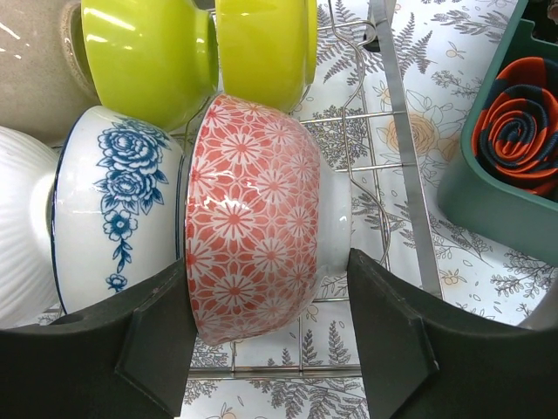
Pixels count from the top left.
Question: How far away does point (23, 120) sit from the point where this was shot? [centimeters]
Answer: The camera is 20.4 centimeters from point (23, 120).

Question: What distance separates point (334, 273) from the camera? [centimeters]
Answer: 14.4 centimeters, roughly.

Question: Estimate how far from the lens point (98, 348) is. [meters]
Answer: It's 0.061 meters away.

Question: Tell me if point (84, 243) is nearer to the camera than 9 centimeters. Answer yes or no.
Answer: No

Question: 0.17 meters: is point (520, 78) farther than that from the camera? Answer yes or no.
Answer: Yes

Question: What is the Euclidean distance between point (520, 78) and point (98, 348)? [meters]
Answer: They're about 0.269 meters apart.

